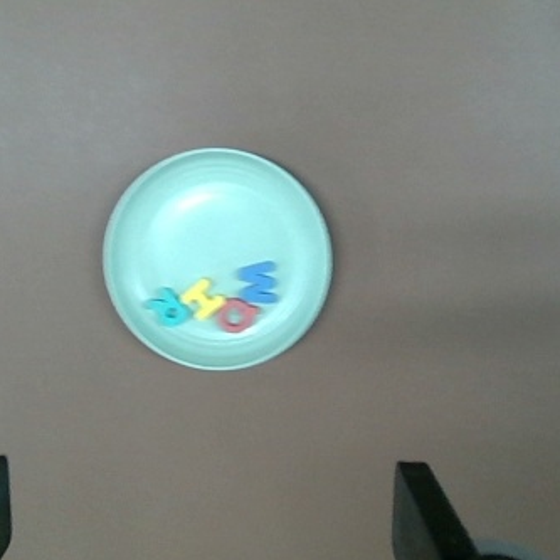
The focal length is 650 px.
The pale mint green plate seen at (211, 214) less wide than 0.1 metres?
No
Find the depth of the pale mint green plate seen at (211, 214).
It's 0.596 metres away.
